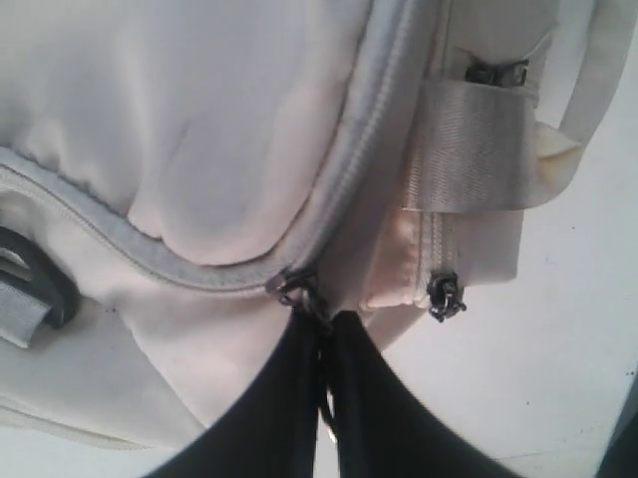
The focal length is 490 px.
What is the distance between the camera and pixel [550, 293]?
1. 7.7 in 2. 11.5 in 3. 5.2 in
2
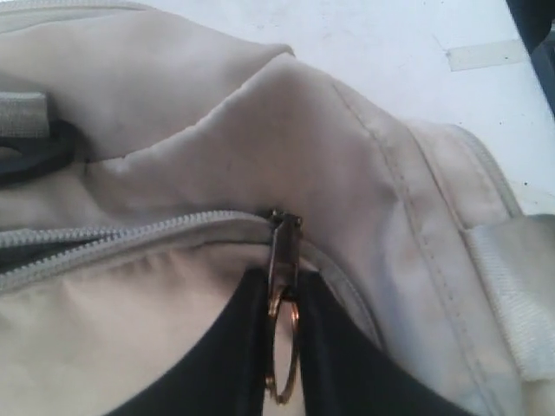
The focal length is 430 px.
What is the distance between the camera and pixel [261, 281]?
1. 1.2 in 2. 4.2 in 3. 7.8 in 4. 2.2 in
2
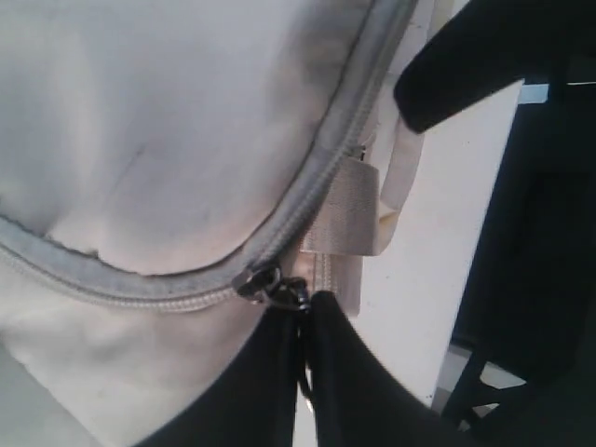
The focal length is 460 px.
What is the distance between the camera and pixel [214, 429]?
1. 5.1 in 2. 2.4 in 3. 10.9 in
2
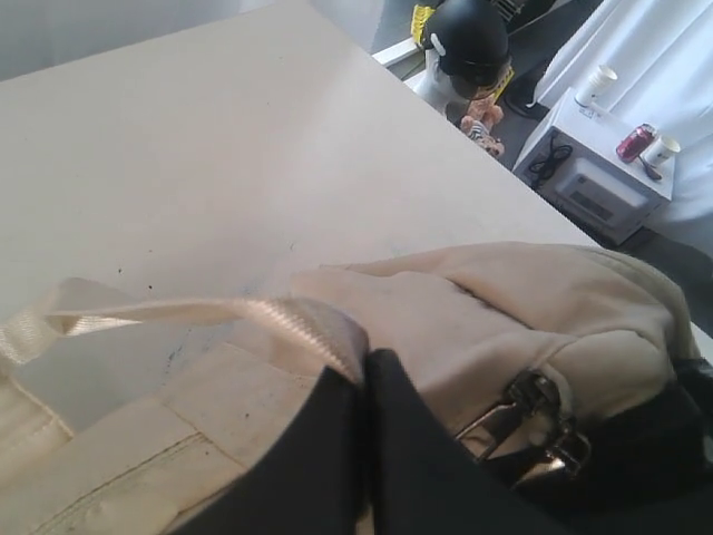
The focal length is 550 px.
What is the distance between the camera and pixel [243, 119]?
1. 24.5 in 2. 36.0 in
1
